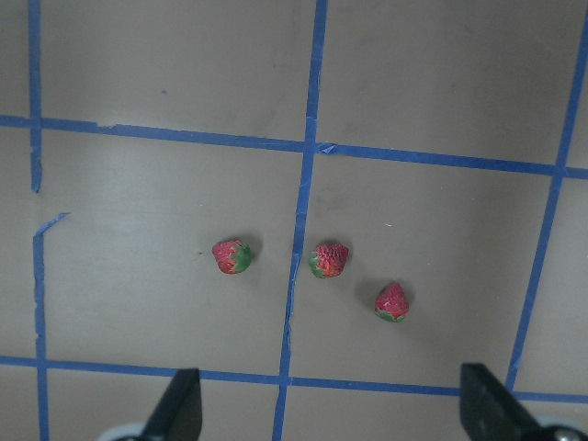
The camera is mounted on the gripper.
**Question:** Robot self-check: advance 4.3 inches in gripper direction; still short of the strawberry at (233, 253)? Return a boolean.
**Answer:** True

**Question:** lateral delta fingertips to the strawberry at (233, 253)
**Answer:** Left 6.9 centimetres.

